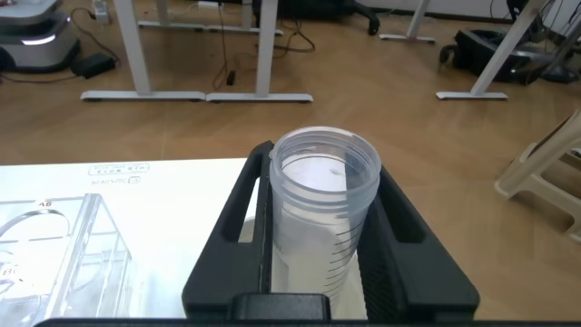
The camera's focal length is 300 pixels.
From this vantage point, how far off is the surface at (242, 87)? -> Maybe 5.6 feet.
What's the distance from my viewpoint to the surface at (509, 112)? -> About 6.4 feet.
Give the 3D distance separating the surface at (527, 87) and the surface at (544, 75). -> Roughly 1.1 feet in a straight line.
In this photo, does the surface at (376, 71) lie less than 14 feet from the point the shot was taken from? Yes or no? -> Yes.
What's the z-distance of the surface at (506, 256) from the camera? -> I'd say 3.7 feet.
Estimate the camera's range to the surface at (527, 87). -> Somewhere near 7.4 feet.
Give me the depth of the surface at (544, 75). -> It's about 7.9 feet away.
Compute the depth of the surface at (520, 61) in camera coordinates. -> The depth is 7.0 feet.
